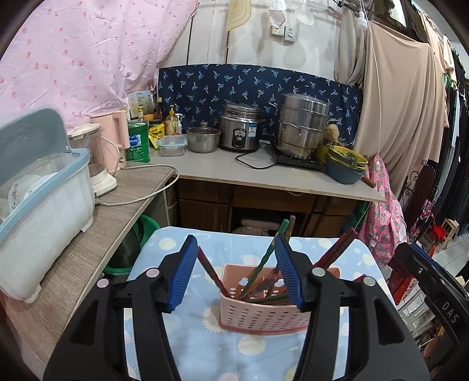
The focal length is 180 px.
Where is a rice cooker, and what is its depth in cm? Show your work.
Position in the image: (240, 127)
Endpoints: (219, 125), (261, 129)
Span in the image = √((261 - 219)² + (129 - 125)²) = 42 px
True span ≈ 22.8 cm
Distance from the camera = focal length × true span / span in the image = 180 × 22.8 / 42 = 97.7 cm
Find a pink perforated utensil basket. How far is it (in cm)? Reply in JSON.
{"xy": [240, 316], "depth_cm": 22.4}
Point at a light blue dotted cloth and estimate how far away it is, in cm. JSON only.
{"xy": [191, 332], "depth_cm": 25.0}
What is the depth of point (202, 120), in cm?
120.4
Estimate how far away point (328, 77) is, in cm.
101.5
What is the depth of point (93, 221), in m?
0.373
